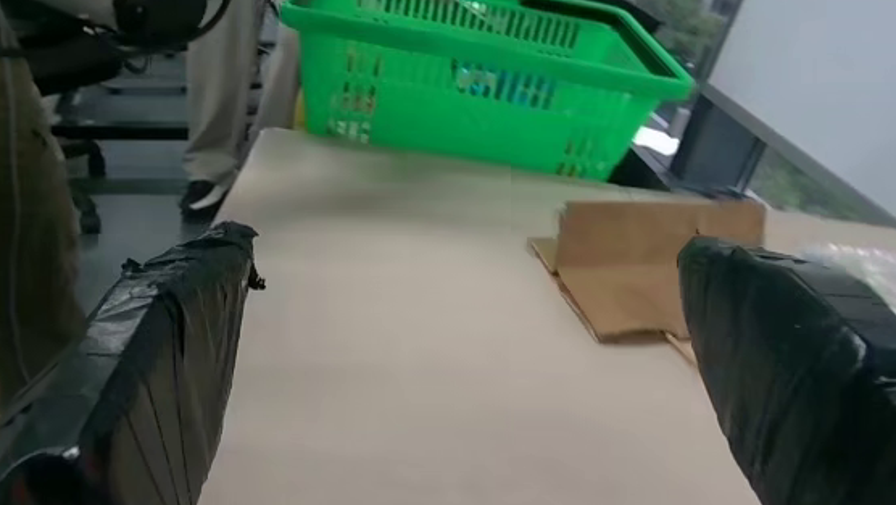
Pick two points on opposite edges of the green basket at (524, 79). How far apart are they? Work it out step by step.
Physical span ~ 31.7 cm
Opposite edges: (302, 37), (657, 105)
Apparent span = sqrt((657 - 302)**2 + (105 - 37)**2) = 361 px
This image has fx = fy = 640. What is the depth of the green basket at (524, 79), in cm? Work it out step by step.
Depth = focal length * physical span / apparent span = 640 * 31.7 / 361 = 56.2 cm
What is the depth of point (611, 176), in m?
0.663
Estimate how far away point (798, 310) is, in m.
0.072
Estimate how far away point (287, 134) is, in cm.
60.9
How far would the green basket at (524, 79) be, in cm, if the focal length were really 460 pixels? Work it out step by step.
Depth = focal length * physical span / apparent span = 460 * 31.7 / 361 = 40.4 cm
